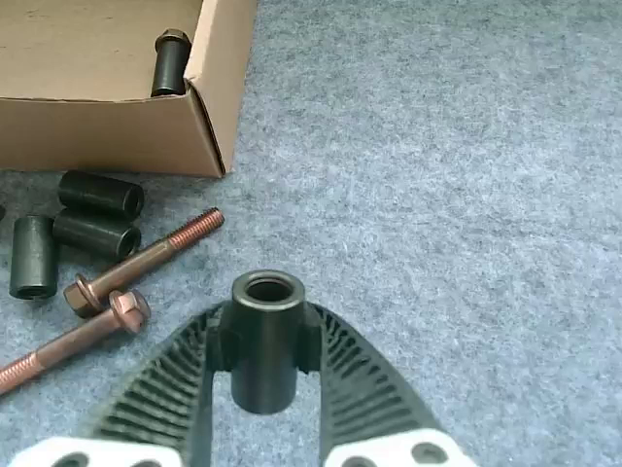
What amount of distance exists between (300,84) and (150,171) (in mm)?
95

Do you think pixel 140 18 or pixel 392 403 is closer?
pixel 392 403

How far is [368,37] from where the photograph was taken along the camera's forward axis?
0.857ft

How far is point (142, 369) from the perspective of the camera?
0.095 meters

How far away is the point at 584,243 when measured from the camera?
8.00 inches

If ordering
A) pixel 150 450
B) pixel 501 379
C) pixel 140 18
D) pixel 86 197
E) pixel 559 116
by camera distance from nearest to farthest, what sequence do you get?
pixel 150 450 < pixel 501 379 < pixel 86 197 < pixel 559 116 < pixel 140 18

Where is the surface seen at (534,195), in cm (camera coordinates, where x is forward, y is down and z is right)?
(21.4, -1.5, 11.2)

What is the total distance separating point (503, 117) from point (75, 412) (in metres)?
0.244

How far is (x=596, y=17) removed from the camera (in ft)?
0.869

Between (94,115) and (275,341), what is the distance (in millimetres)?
121

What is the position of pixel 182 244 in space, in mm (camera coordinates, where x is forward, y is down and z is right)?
(201, 8, -55)

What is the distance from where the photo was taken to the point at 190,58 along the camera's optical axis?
0.569ft

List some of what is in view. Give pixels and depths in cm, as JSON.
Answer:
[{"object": "sleeve", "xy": [259, 376], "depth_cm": 11.5}]

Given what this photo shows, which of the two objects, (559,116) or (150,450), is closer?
(150,450)

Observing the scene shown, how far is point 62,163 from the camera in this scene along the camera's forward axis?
0.215 metres

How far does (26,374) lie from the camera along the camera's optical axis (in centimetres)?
17.6

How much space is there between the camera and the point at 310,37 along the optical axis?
263 mm
